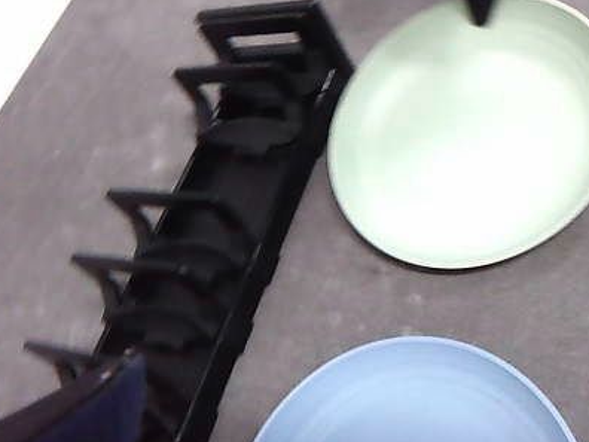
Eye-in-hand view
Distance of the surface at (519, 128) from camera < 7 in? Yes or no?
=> No
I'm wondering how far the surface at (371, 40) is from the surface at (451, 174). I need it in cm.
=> 17.5
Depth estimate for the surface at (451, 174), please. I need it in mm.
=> 460
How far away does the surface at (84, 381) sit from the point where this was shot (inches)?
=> 4.7
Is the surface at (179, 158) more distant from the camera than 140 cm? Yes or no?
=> No
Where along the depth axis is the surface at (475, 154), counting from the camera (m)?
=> 0.459
